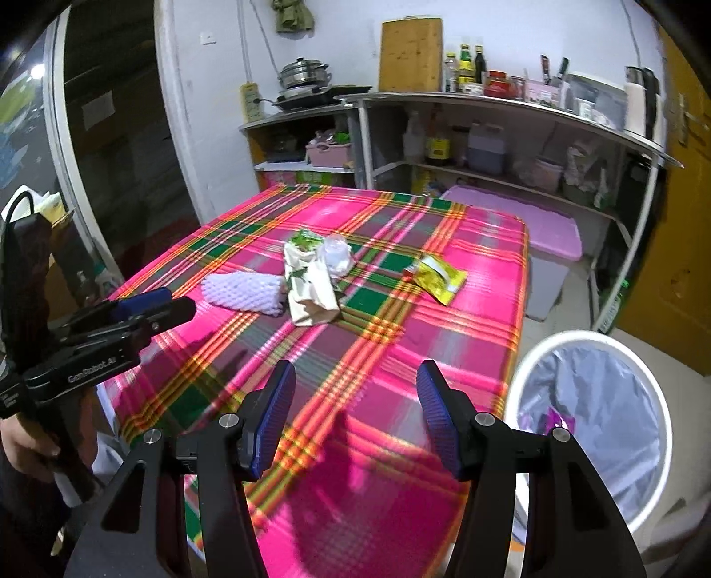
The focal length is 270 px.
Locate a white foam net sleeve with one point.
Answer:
(245, 291)

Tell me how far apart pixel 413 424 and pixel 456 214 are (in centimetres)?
35.6

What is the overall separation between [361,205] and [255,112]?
120.3 cm

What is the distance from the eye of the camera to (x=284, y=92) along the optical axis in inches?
45.60

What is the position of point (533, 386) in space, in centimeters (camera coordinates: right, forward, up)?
(21.4, 26.3, -10.5)

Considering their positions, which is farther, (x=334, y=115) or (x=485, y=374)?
(x=334, y=115)

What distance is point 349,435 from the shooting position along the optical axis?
17.6 cm

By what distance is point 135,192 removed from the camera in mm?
2133

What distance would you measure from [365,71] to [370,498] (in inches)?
63.31

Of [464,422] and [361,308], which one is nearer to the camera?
[464,422]

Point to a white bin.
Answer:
(587, 423)

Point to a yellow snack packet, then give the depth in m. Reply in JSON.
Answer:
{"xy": [438, 276], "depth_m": 0.267}

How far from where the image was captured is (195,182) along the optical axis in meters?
1.153

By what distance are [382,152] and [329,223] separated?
0.785m

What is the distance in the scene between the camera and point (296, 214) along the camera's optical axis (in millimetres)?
480

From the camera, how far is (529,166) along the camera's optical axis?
821 mm

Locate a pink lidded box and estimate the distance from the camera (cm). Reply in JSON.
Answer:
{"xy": [533, 222], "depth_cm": 75.5}

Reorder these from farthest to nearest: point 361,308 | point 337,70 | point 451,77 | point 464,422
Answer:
1. point 337,70
2. point 451,77
3. point 361,308
4. point 464,422

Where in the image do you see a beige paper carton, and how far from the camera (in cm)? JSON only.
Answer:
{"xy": [311, 289], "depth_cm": 25.3}

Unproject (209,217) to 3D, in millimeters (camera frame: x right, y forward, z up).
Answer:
(-787, 1291, 444)

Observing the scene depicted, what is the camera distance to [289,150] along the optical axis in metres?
1.219

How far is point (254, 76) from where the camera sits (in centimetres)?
103.9
